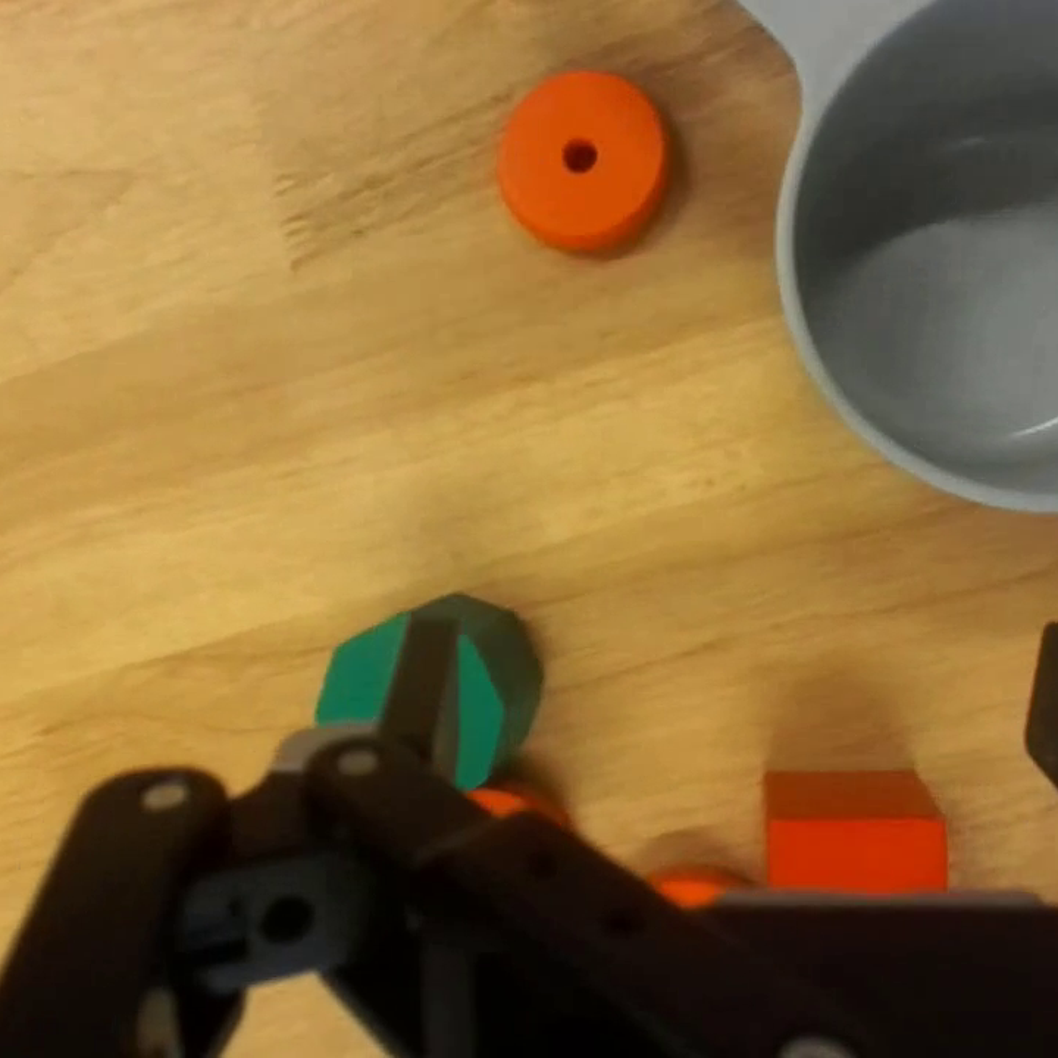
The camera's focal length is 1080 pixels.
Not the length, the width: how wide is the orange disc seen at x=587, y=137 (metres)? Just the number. 0.036
